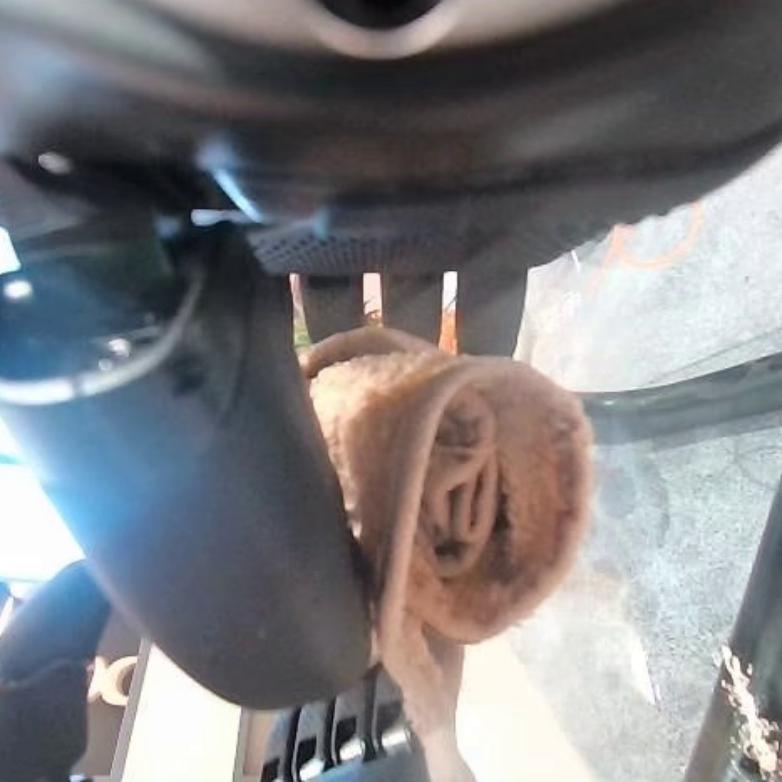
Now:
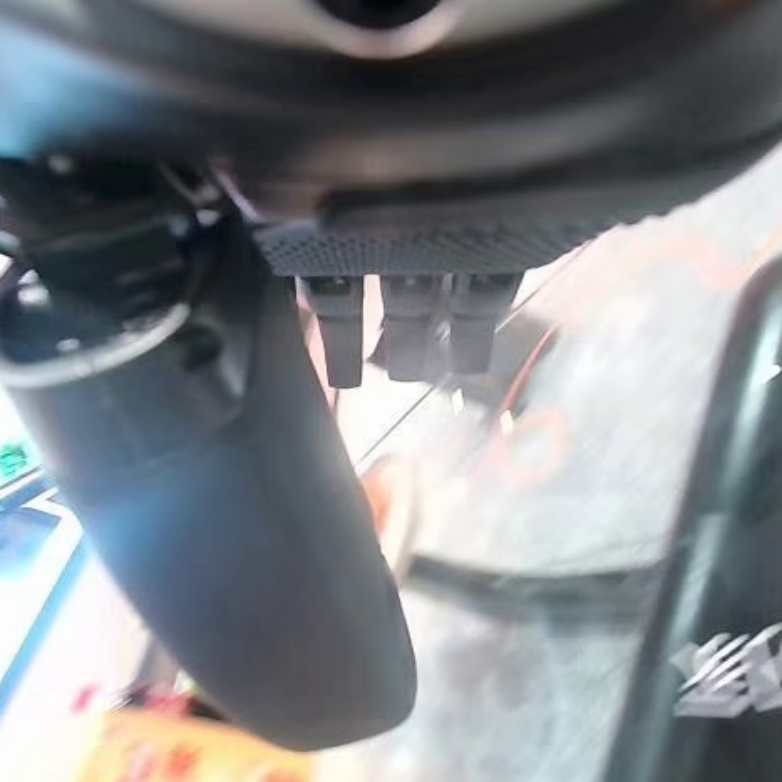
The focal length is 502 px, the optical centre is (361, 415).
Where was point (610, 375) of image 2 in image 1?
hidden
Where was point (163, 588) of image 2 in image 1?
on the gripper
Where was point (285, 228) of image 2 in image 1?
on the gripper
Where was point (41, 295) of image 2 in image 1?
on the gripper
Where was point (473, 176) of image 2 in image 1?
on the gripper
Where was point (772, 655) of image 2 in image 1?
out of view
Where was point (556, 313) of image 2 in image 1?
hidden
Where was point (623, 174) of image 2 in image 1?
on the gripper
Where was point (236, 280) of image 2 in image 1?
on the gripper
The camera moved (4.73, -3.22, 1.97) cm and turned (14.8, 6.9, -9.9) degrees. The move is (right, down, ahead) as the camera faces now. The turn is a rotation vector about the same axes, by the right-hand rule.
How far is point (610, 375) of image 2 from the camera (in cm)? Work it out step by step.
Match in image 1: hidden, so can't triangulate
Depth by eye ≈ 30.7 cm
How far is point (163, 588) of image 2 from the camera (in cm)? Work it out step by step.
Match in image 1: it moves with the camera, so can't triangulate
Depth by eye ≈ 6.2 cm
